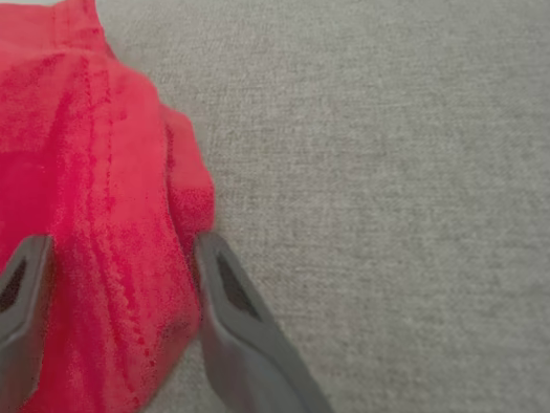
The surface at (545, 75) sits 16.0 cm from the camera.
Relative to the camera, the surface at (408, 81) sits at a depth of 16.2 cm.
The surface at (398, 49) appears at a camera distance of 17.8 cm.
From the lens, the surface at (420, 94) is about 15.7 cm away.
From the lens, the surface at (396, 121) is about 14.8 cm away.
